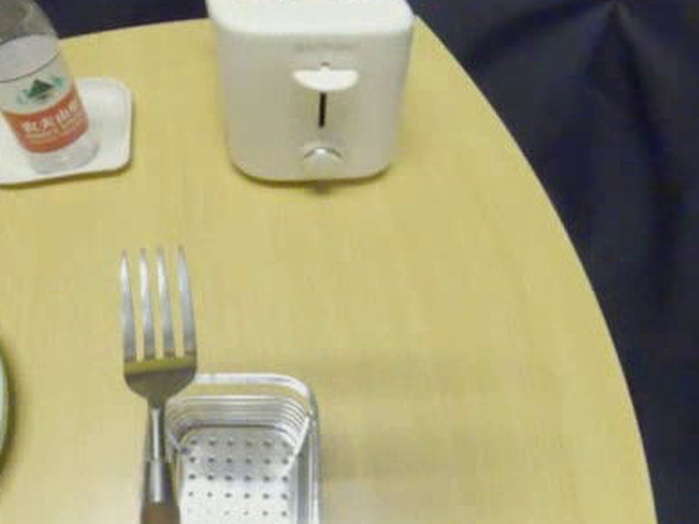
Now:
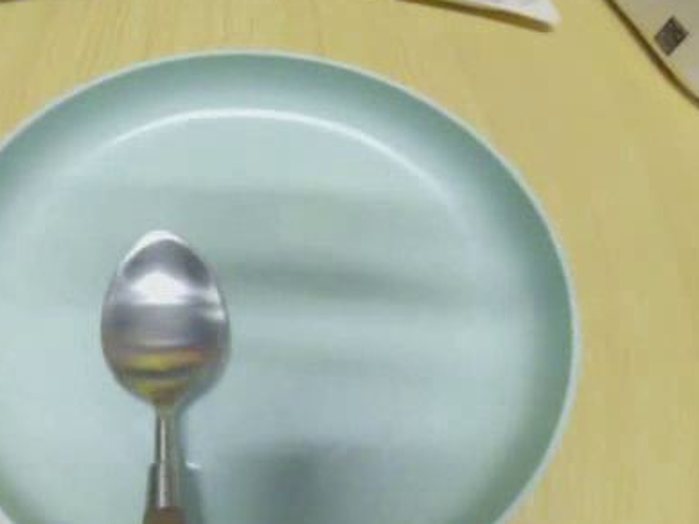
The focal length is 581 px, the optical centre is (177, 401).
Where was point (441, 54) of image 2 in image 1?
[21, 234]
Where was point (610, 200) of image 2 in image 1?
[106, 311]
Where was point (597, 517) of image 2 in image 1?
[56, 516]
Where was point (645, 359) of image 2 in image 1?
[104, 417]
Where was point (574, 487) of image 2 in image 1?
[38, 499]
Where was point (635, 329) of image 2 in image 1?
[98, 399]
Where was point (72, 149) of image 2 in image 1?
out of view
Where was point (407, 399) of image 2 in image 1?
out of view
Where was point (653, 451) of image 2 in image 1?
[105, 475]
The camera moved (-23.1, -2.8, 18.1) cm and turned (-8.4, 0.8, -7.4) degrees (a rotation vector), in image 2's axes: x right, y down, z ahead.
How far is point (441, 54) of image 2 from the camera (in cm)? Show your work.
Match in image 1: (21, 234)
Lens distortion: too large to triangulate
Depth by eye ≈ 21.0 cm
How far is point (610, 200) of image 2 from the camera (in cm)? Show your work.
Match in image 1: (106, 311)
Lens distortion: too large to triangulate
Depth by eye ≈ 18.6 cm
